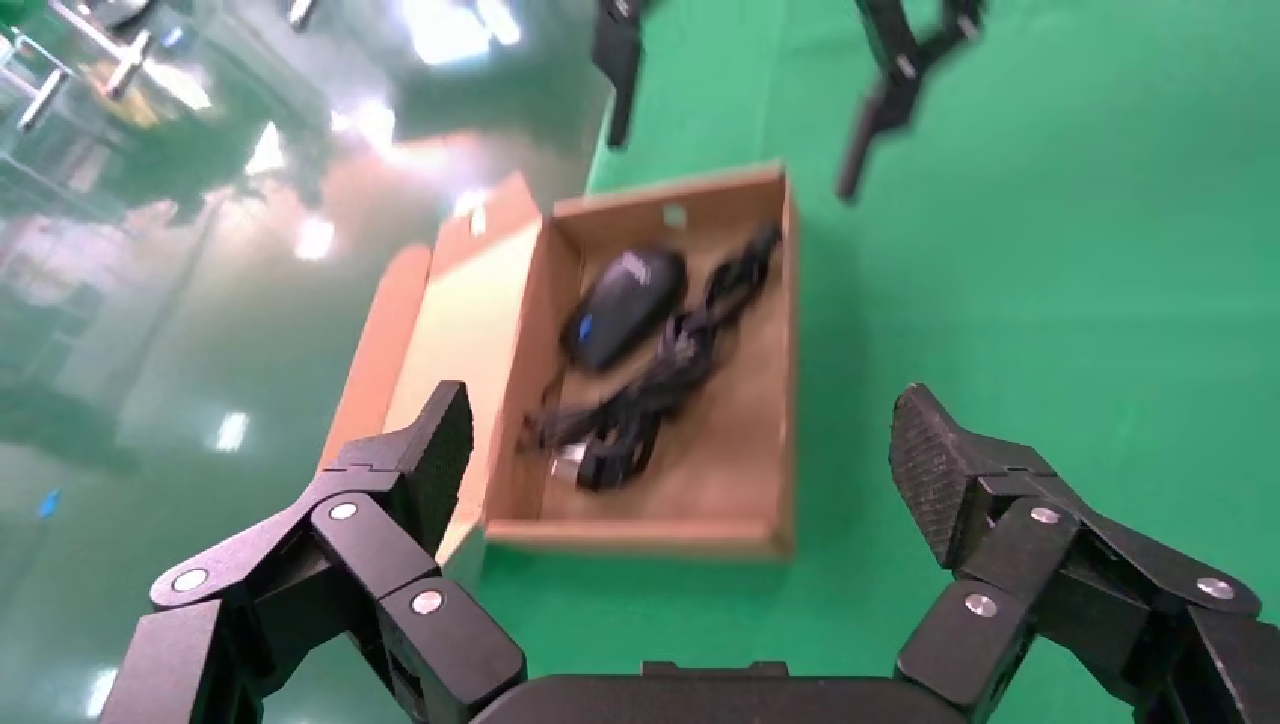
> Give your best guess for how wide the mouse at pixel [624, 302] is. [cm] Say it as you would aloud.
five centimetres
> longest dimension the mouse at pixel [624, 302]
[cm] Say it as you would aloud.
ten centimetres
